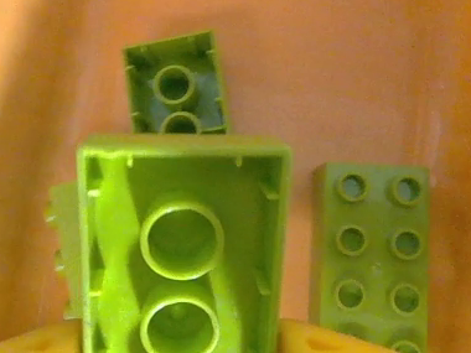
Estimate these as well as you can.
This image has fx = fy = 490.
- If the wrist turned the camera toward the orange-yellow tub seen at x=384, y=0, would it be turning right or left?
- Right.
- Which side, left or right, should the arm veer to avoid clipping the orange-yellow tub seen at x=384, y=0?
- Left.
